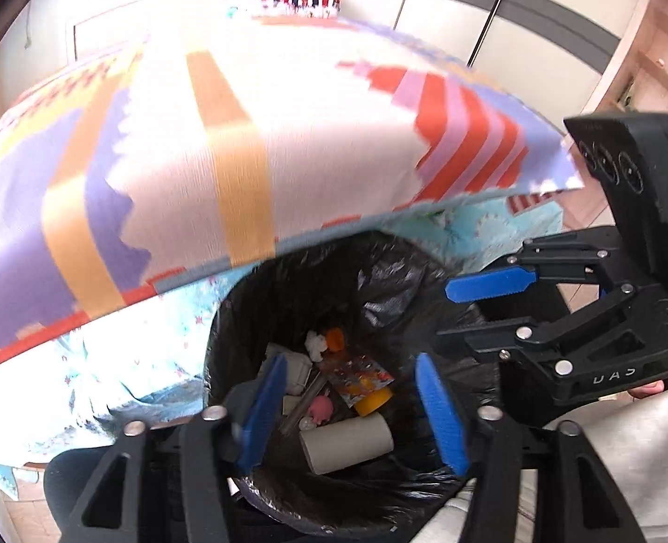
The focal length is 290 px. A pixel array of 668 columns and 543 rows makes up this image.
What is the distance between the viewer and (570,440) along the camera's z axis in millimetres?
49

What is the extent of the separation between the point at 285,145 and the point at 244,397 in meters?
0.111

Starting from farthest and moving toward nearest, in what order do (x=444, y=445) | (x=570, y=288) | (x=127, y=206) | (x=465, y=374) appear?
(x=570, y=288) > (x=465, y=374) > (x=127, y=206) > (x=444, y=445)

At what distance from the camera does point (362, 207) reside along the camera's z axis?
6.73 inches

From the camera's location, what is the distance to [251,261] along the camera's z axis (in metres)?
0.151

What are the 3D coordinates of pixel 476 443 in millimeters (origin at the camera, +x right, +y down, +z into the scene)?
(40, 49, 64)

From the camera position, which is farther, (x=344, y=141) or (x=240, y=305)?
(x=240, y=305)

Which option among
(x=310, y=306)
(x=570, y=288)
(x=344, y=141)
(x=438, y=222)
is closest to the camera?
(x=344, y=141)

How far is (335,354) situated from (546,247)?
24.9cm

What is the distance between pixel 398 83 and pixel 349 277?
0.187 m

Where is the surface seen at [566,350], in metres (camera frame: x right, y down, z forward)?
(0.073, 0.024, 0.065)

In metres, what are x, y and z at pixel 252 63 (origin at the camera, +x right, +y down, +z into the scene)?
(-0.069, -0.170, 0.183)

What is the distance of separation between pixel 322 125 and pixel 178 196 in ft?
0.267

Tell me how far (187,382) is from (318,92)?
334mm

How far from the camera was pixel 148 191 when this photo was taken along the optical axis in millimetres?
101

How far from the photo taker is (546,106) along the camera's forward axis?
110.6 cm

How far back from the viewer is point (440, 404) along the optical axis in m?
0.087

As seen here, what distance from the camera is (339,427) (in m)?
0.279

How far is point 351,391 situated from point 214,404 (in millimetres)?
172

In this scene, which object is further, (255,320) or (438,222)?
(438,222)

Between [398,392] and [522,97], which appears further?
[522,97]

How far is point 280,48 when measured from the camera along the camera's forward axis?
0.723 feet

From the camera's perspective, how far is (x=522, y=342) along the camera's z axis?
0.074 meters
